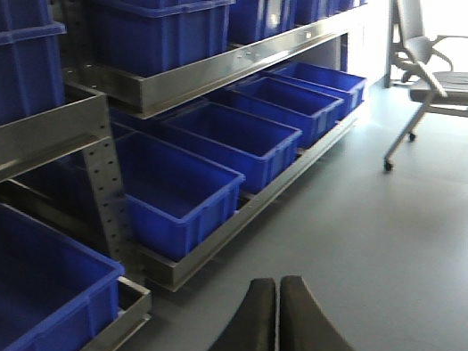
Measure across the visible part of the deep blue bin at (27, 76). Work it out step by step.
Physical size ≈ 14.9 cm
Edges: (27, 28), (27, 115)
Size in the image = 115 − 28 = 87 px
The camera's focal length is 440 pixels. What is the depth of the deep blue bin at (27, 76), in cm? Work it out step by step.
Distance = focal length × physical size ÷ size in the image = 440 × 14.9 ÷ 87 = 75.4 cm
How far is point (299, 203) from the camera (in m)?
2.115
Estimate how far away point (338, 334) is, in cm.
8.6
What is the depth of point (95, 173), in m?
1.004
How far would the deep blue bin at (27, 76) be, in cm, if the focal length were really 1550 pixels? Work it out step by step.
Distance = focal length × physical size ÷ size in the image = 1550 × 14.9 ÷ 87 = 265.5 cm
